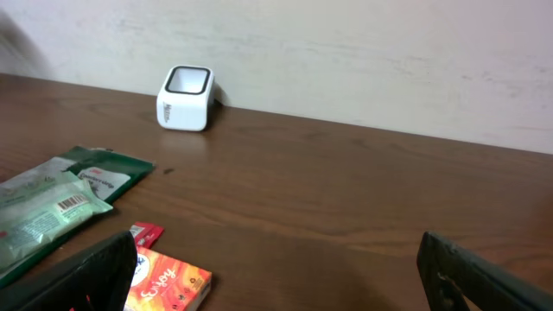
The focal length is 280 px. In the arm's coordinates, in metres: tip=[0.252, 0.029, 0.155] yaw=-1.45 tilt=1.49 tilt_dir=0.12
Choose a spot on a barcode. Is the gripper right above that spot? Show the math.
Barcode: at (78, 199)
Going straight down, the gripper lands: below the picture
Error right in the picture ≈ -0.201 m
Error up in the picture ≈ 0.164 m
Picture right, in the arm's axes = (cos(yaw), sin(yaw)) = (cos(-1.45), sin(-1.45)) = (0.121, -0.993)
Picture up, in the arm's axes = (-sin(yaw), cos(yaw)) = (0.993, 0.121)
Move = error right × picture right + error up × picture up = -0.201 × (0.121, -0.993) + 0.164 × (0.993, 0.121) = (0.139, 0.219) m
Target = tip + move = (0.252, 0.029) + (0.139, 0.219) = (0.391, 0.248) m
Length of the move = √(0.139² + 0.219²) = 0.259 m
Lined up (within 0.02 m)? 0.259 ≥ 0.02, so no
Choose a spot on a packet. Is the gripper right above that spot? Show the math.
Packet: at (53, 204)
Going straight down, the gripper lands: below the picture
Error right in the picture ≈ -0.217 m
Error up in the picture ≈ 0.150 m
Picture right, in the arm's axes = (cos(yaw), sin(yaw)) = (cos(-1.45), sin(-1.45)) = (0.121, -0.993)
Picture up, in the arm's axes = (-sin(yaw), cos(yaw)) = (0.993, 0.121)
Move = error right × picture right + error up × picture up = -0.217 × (0.121, -0.993) + 0.150 × (0.993, 0.121) = (0.123, 0.234) m
Target = tip + move = (0.252, 0.029) + (0.123, 0.234) = (0.375, 0.263) m
Length of the move = √(0.123² + 0.234²) = 0.264 m
Lined up (within 0.02 m)? 0.264 ≥ 0.02, so no
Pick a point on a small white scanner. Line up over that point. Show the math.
Small white scanner: at (185, 96)
Going straight down, the gripper lands: below the picture
Error right in the picture ≈ -0.152 m
Error up in the picture ≈ 0.402 m
Picture right, in the arm's axes = (cos(yaw), sin(yaw)) = (cos(-1.45), sin(-1.45)) = (0.121, -0.993)
Picture up, in the arm's axes = (-sin(yaw), cos(yaw)) = (0.993, 0.121)
Move = error right × picture right + error up × picture up = -0.152 × (0.121, -0.993) + 0.402 × (0.993, 0.121) = (0.381, 0.200) m
Target = tip + move = (0.252, 0.029) + (0.381, 0.200) = (0.633, 0.229) m
Length of the move = √(0.381² + 0.200²) = 0.430 m
Lined up already (within 0.02 m)? 0.430 ≥ 0.02, so no
